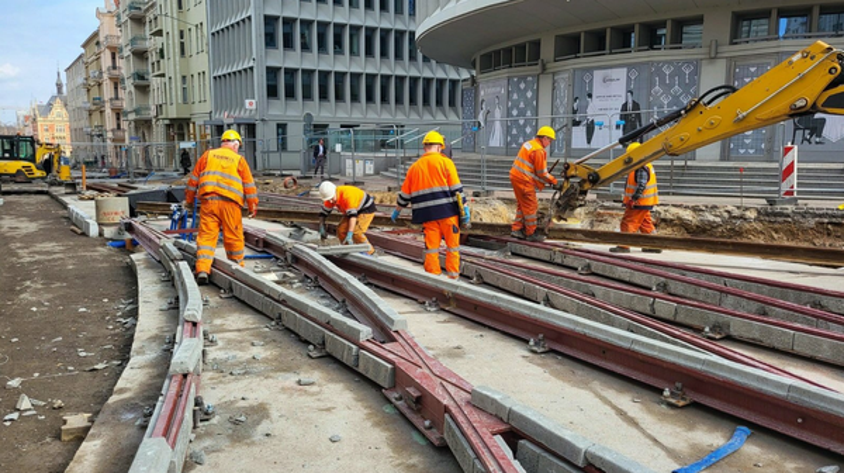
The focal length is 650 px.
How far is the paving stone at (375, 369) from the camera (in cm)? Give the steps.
Opposite edges: (358, 359), (394, 380)
Actual size ≈ 29.8 cm
Size in pixels = sqrt((394 - 358)^2 + (380 - 359)^2) = 42 px
Distance from the camera = focal length * actual size / size in pixels = 650 * 29.8 / 42 = 461.2 cm
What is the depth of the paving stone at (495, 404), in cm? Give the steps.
Opposite edges: (471, 391), (509, 410)
Actual size ≈ 24.4 cm
Size in pixels = sqrt((509 - 471)^2 + (410 - 391)^2) = 42 px
Distance from the camera = focal length * actual size / size in pixels = 650 * 24.4 / 42 = 377.6 cm
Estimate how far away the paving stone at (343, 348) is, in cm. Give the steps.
Opposite edges: (324, 339), (358, 359)
Actual size ≈ 30.7 cm
Size in pixels = sqrt((358 - 324)^2 + (359 - 339)^2) = 39 px
Distance from the camera = focal length * actual size / size in pixels = 650 * 30.7 / 39 = 511.7 cm
